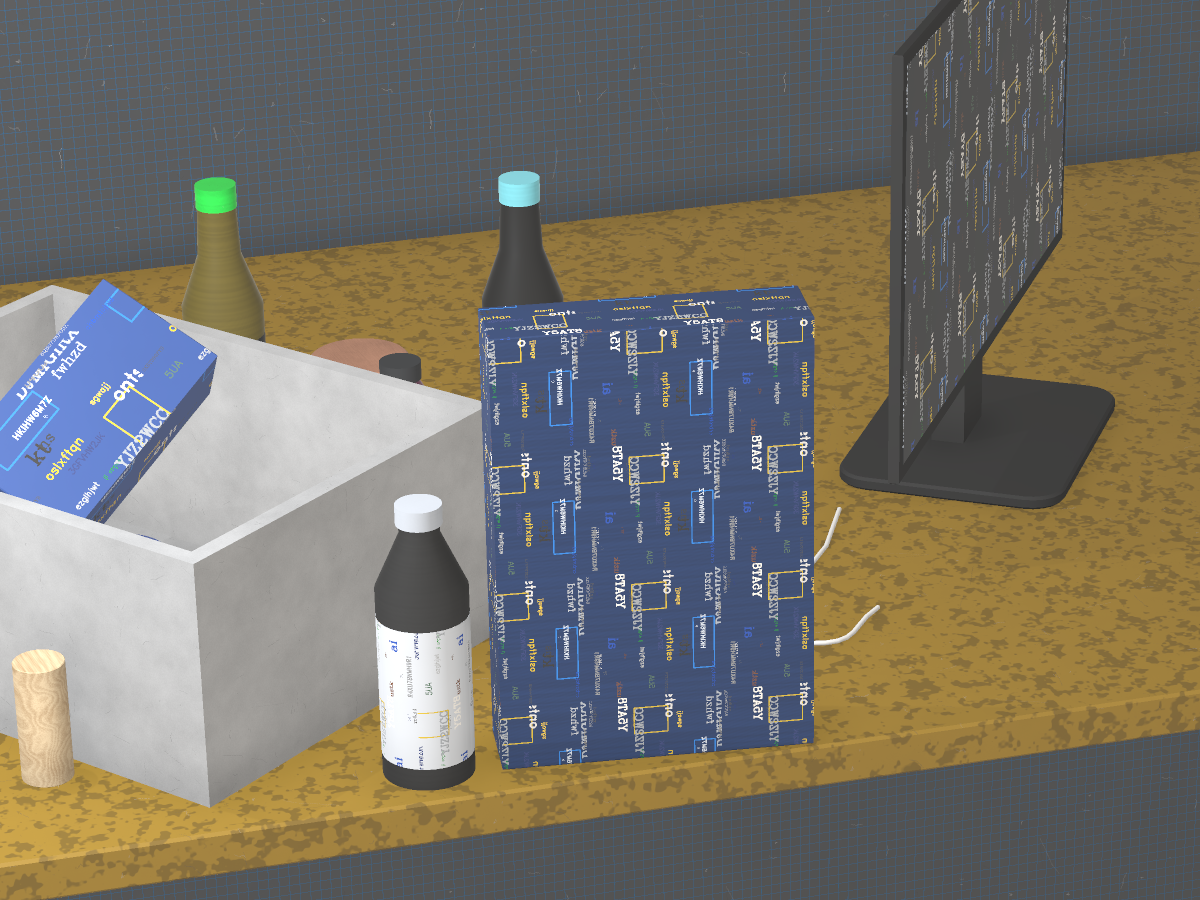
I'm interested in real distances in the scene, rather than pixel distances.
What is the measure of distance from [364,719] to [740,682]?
10.07 inches

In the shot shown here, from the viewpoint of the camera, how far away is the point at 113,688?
2.530 meters

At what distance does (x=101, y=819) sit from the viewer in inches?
98.55

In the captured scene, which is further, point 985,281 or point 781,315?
point 985,281

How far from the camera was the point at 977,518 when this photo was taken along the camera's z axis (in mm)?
2888

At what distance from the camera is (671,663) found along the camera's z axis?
2538 millimetres

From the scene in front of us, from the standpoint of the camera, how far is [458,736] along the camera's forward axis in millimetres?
2522

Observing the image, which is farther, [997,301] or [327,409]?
[997,301]

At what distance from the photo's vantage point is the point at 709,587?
2520 mm

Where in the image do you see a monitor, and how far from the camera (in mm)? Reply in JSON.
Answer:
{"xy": [975, 262], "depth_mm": 2911}

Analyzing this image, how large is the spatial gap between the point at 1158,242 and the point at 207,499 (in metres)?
0.957

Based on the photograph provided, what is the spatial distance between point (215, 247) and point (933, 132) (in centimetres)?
53.6

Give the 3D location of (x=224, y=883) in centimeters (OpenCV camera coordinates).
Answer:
(-34.2, 39.5, 363.4)

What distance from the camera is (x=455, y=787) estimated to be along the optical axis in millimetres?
2532

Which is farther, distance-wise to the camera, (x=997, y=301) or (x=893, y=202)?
(x=997, y=301)

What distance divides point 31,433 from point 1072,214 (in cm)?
113.8

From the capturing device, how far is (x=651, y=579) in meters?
2.512

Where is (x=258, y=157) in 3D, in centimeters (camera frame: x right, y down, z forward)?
(-28.9, -24.7, 337.1)
